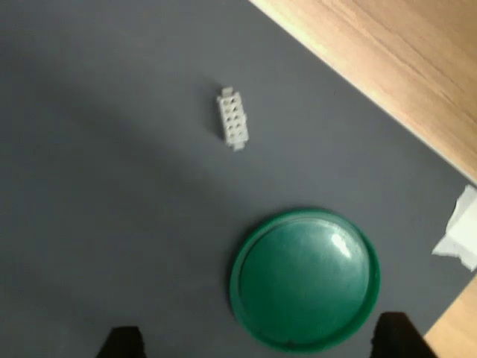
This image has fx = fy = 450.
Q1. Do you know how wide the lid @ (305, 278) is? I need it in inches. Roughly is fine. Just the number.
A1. 3

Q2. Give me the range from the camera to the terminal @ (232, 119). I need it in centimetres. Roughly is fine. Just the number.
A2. 23

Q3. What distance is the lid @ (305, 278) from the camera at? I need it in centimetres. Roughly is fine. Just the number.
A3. 27

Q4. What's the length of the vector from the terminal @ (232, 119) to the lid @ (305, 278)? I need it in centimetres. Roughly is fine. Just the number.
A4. 11

